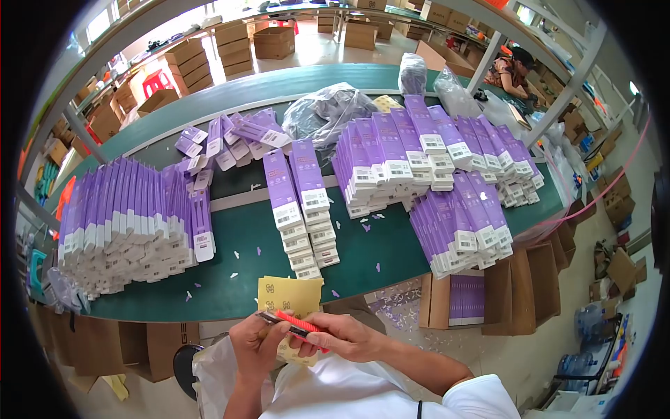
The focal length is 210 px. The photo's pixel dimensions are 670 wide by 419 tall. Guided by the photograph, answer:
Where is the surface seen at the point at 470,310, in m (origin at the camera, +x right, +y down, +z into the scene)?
(0.801, 0.566, 1.079)

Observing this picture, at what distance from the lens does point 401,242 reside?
54.5cm

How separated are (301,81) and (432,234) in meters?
0.828

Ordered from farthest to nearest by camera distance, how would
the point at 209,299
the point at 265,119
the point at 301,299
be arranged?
1. the point at 265,119
2. the point at 209,299
3. the point at 301,299

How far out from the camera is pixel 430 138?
41.9 centimetres

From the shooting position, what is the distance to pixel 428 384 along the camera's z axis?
0.312 m

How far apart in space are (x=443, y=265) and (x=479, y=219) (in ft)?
0.449

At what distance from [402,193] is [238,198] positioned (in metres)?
0.448

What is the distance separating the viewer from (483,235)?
0.393 meters

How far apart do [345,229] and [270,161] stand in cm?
25.0

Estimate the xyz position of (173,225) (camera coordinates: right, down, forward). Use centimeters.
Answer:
(-40.5, 1.4, 39.5)

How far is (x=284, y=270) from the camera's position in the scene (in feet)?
1.612

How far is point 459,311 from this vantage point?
107.9cm

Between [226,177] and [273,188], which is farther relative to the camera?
[226,177]

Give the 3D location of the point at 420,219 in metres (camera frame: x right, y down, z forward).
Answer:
(0.199, 0.000, 0.522)

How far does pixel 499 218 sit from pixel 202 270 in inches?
30.09

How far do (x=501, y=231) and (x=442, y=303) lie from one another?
62.5 cm

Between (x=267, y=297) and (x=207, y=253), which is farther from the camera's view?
(x=207, y=253)

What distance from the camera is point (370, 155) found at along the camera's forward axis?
1.559 ft

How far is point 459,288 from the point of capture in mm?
1123

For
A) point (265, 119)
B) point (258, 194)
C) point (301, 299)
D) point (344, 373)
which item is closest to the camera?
point (301, 299)

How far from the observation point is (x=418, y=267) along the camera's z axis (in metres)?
0.518

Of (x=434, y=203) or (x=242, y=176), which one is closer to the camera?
(x=434, y=203)
